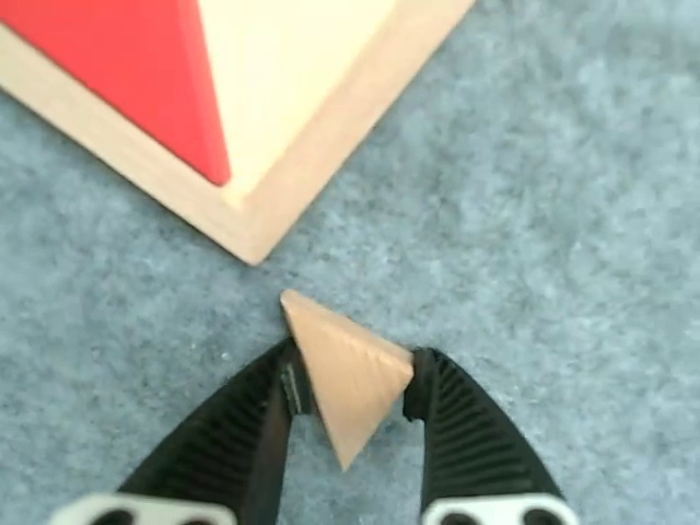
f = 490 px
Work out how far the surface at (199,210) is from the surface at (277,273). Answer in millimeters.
23 mm.
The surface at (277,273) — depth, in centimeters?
11.1 cm.
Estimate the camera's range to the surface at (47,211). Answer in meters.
0.106 m.
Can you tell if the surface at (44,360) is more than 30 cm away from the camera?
No.
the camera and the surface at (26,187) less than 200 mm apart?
Yes.
